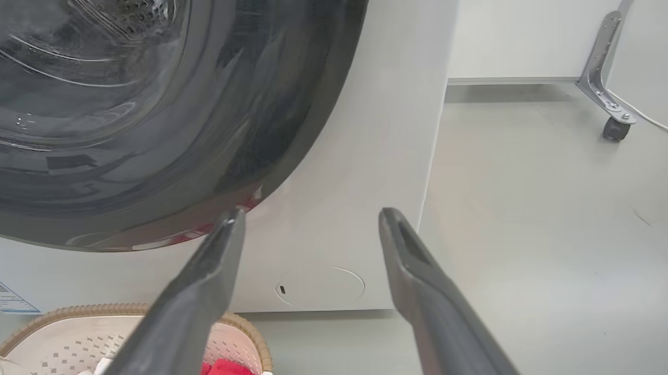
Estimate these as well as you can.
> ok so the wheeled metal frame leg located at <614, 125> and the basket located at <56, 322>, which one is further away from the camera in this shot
wheeled metal frame leg
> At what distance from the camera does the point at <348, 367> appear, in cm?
44.8
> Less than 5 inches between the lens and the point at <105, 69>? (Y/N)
N
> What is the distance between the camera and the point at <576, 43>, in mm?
867
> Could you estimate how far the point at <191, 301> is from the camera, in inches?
2.8
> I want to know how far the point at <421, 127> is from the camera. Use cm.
29.1
